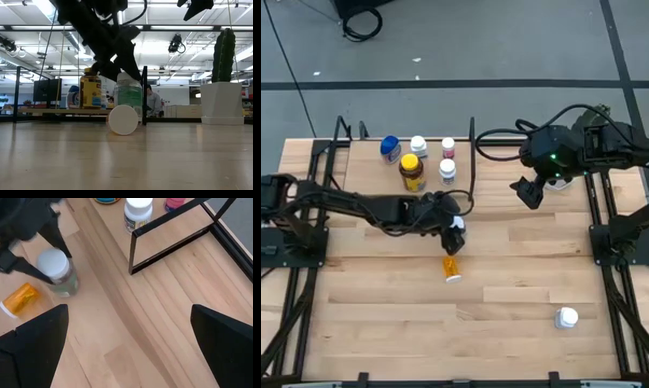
The side offset from the fingertips to the white cap at (59, 275) works out to 9.5 centimetres to the left.
The approach-axis offset between the TCP and the white cap at (59, 275) is 20.8 centimetres.
